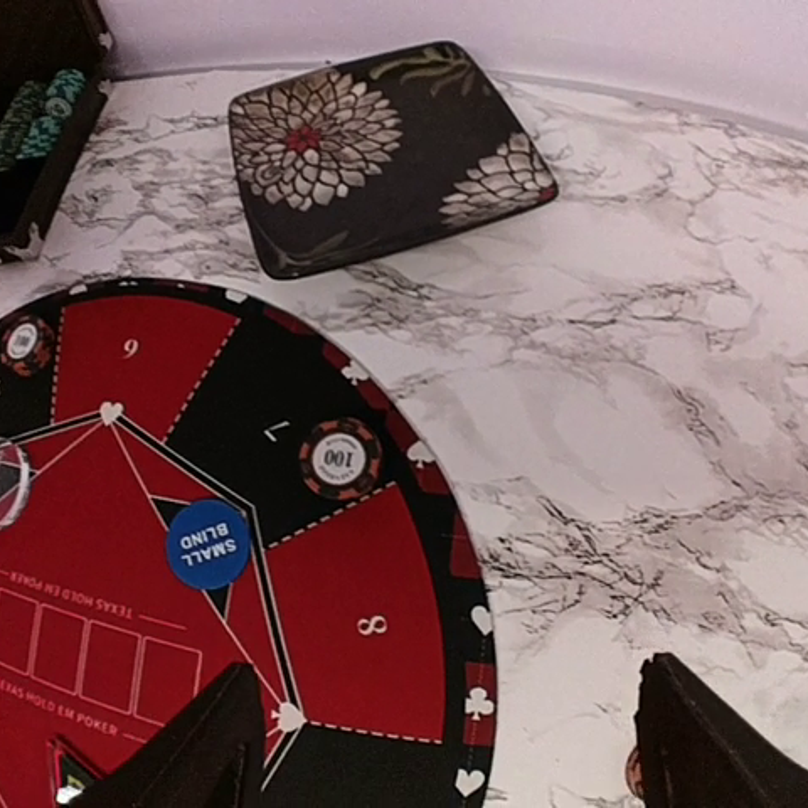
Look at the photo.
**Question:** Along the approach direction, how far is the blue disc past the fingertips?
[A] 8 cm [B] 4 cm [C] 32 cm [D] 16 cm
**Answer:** D

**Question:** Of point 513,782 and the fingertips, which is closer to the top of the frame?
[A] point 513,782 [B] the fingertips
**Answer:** B

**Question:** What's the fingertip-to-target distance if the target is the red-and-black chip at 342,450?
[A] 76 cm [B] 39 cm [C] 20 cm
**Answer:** C

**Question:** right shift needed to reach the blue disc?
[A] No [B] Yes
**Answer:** A

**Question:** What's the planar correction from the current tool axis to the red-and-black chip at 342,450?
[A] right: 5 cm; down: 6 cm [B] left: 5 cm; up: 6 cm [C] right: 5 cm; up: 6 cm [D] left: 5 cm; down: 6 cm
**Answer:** D

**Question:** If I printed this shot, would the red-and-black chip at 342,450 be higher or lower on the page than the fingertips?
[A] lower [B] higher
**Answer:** B

